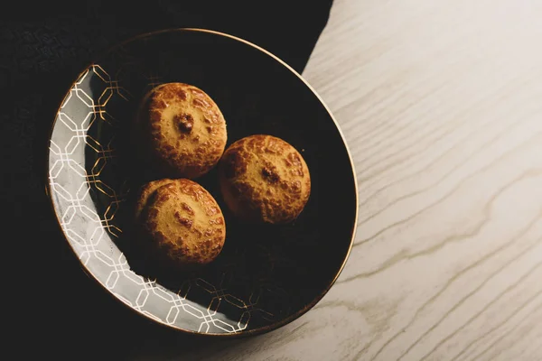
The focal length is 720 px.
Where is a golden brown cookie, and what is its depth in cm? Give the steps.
Location: (181, 130)
Opposite edges: (156, 87), (204, 173)
Size in the image = √((204 - 156)² + (173 - 87)²) = 98 px
True size ≈ 6.0 cm
Distance = focal length × true size / size in the image = 720 × 6.0 / 98 = 44.1 cm
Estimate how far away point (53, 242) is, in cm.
42.4
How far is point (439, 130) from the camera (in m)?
0.53
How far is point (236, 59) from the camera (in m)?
0.46
